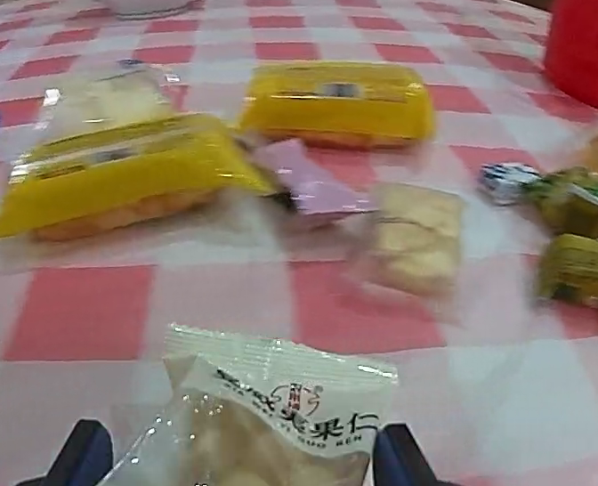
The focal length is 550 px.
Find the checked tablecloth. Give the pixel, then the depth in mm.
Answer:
(236,292), 215 mm

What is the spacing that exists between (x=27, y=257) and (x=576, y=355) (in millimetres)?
237

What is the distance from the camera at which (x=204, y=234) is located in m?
0.245

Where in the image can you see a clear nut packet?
[254,452]

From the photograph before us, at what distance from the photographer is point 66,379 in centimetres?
17.3

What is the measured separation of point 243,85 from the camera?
0.398m

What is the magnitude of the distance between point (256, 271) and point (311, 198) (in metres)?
0.039

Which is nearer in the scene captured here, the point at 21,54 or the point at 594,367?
the point at 594,367

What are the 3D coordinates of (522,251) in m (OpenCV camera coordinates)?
(0.106, 0.002, 0.245)

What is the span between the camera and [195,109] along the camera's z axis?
0.359m

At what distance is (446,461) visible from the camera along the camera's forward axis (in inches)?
6.09

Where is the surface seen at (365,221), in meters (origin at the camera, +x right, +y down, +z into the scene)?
(0.031, -0.010, 0.252)

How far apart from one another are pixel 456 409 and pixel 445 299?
0.055 metres

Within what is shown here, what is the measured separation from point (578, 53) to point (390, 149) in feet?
0.762

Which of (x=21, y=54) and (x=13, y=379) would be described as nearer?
(x=13, y=379)

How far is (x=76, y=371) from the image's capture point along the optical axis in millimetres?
176

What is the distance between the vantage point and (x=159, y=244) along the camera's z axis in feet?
0.783

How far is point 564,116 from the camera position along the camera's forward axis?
39.3 cm

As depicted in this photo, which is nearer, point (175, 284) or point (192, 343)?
point (192, 343)
